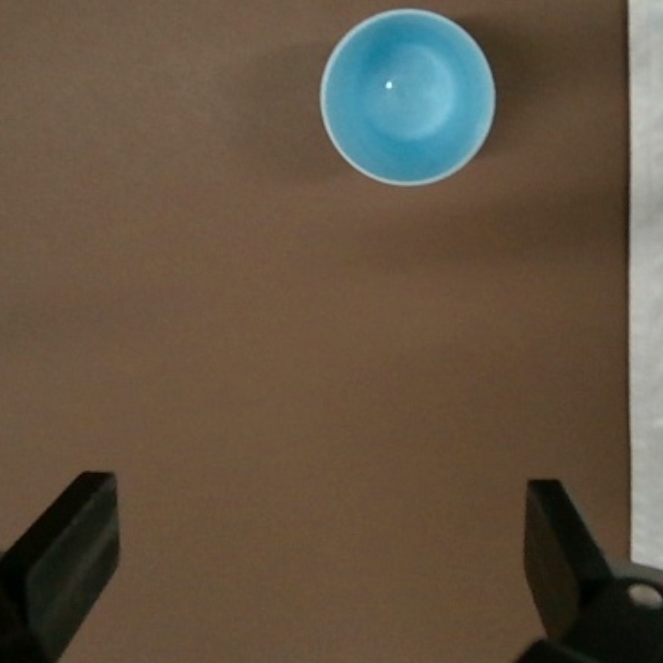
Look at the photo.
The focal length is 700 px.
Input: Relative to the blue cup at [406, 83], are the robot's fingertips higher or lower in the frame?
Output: Lower
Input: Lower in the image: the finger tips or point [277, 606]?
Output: Point [277, 606]
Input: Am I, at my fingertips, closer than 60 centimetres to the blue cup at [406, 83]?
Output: Yes
